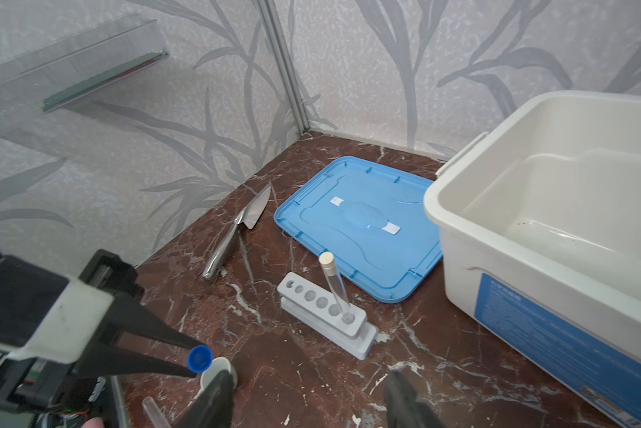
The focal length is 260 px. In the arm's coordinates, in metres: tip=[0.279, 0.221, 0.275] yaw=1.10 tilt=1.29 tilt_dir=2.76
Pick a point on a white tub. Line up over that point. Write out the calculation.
White tub: pixel (555, 206)
Spot straight below the gripper: below the image
Gap right in the image ≈ 0.298 m
Gap up in the image ≈ 0.246 m
Image right, in the arm's axes = (cos(yaw), sin(yaw)) = (cos(1.10), sin(1.10)) = (0.454, 0.891)
Image up, in the arm's axes = (-sin(yaw), cos(yaw)) = (-0.891, 0.454)
Move = gap right × image right + gap up × image up = 0.298 × (0.454, 0.891) + 0.246 × (-0.891, 0.454) = (-0.084, 0.377) m
Target = tip + move = (0.279, 0.221) + (-0.084, 0.377) = (0.195, 0.598) m
Distance to move = √((-0.084)² + 0.377²) = 0.386 m
Lined up to begin with (within 0.02 m)? 0.386 ≥ 0.02, so no
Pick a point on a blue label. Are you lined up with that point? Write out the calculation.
Blue label: pixel (596, 370)
Spot straight below the gripper: below the image
Gap right in the image ≈ 0.194 m
Gap up in the image ≈ 0.046 m
Image right, in the arm's axes = (cos(yaw), sin(yaw)) = (cos(1.10), sin(1.10)) = (0.454, 0.891)
Image up, in the arm's axes = (-sin(yaw), cos(yaw)) = (-0.891, 0.454)
Move = gap right × image right + gap up × image up = 0.194 × (0.454, 0.891) + 0.046 × (-0.891, 0.454) = (0.047, 0.194) m
Target = tip + move = (0.279, 0.221) + (0.047, 0.194) = (0.326, 0.415) m
Distance to move = √(0.047² + 0.194²) = 0.200 m
Lined up (within 0.02 m)? 0.200 ≥ 0.02, so no
